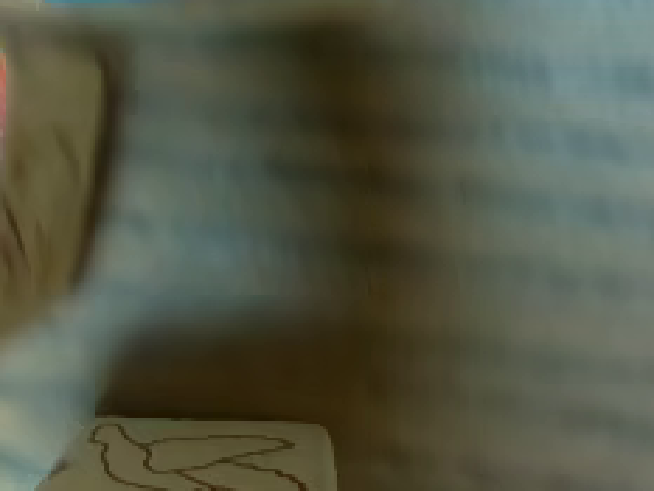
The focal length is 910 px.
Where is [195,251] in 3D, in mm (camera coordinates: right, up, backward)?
(-15, -1, -105)

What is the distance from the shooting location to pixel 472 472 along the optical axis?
108 mm

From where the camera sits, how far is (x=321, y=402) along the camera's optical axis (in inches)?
4.21

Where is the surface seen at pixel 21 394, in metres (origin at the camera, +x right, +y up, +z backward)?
(-0.038, -0.018, -0.108)

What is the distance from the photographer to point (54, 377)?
0.108 m

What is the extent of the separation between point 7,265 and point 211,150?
30 mm

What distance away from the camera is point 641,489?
0.107 metres

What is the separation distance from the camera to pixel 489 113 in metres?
0.101

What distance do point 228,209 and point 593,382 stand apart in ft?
0.146

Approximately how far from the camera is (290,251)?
0.104 metres

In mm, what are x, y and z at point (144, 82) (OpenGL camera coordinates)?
(-21, 18, -102)

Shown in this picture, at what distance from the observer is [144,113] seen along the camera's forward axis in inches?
4.03

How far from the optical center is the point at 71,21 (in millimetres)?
101

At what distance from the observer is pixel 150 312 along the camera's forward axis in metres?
0.106

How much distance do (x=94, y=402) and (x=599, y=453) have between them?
5.8cm

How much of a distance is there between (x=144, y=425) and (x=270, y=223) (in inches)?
1.09
